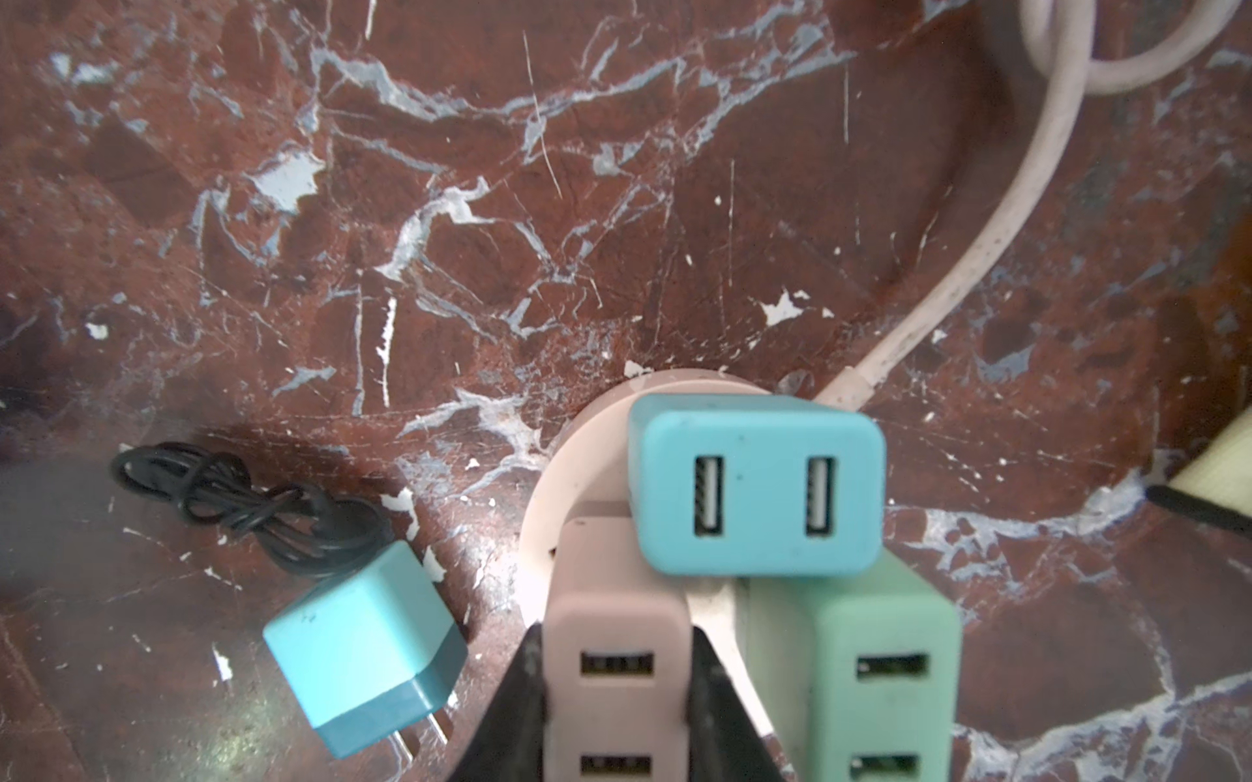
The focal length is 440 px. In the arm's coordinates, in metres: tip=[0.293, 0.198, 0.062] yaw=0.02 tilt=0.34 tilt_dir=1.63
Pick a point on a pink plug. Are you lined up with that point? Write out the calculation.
Pink plug: pixel (617, 650)
Going straight down, the gripper lands at: (614, 644)
Offset right in the image ≈ 0.001 m
Offset up in the image ≈ 0.008 m
Image right, in the arm's axes = (cos(yaw), sin(yaw)) = (cos(0.02), sin(0.02)) = (1.000, 0.020)
Image up, in the arm's axes = (-sin(yaw), cos(yaw)) = (-0.020, 1.000)
Move = offset right × image right + offset up × image up = 0.001 × (1.000, 0.020) + 0.008 × (-0.020, 1.000) = (0.001, 0.008) m
New position = tip + move = (0.293, 0.198) + (0.001, 0.008) = (0.294, 0.206) m
Length of the move = √(0.001² + 0.008²) = 0.008 m
Lined up (within 0.02 m)? 0.008 < 0.02, so yes
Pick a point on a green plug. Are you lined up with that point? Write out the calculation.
Green plug: pixel (881, 663)
Going straight down, the gripper lands at: (614, 644)
Offset right in the image ≈ 0.050 m
Offset up in the image ≈ 0.006 m (as if seen from straight overhead; perspective puts the point's pixel below the landing spot)
Image right, in the arm's axes = (cos(yaw), sin(yaw)) = (cos(0.02), sin(0.02)) = (1.000, 0.020)
Image up, in the arm's axes = (-sin(yaw), cos(yaw)) = (-0.020, 1.000)
Move = offset right × image right + offset up × image up = 0.050 × (1.000, 0.020) + 0.006 × (-0.020, 1.000) = (0.050, 0.007) m
New position = tip + move = (0.293, 0.198) + (0.050, 0.007) = (0.343, 0.205) m
Length of the move = √(0.050² + 0.007²) = 0.050 m
Lined up (within 0.02 m)? 0.050 ≥ 0.02, so no
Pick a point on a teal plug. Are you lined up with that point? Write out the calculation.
Teal plug: pixel (755, 481)
Going straight down, the gripper lands at: (614, 644)
Offset right in the image ≈ 0.027 m
Offset up in the image ≈ 0.036 m
Image right, in the arm's axes = (cos(yaw), sin(yaw)) = (cos(0.02), sin(0.02)) = (1.000, 0.020)
Image up, in the arm's axes = (-sin(yaw), cos(yaw)) = (-0.020, 1.000)
Move = offset right × image right + offset up × image up = 0.027 × (1.000, 0.020) + 0.036 × (-0.020, 1.000) = (0.026, 0.037) m
New position = tip + move = (0.293, 0.198) + (0.026, 0.037) = (0.319, 0.235) m
Length of the move = √(0.026² + 0.037²) = 0.045 m
Lined up (within 0.02 m)? 0.045 ≥ 0.02, so no
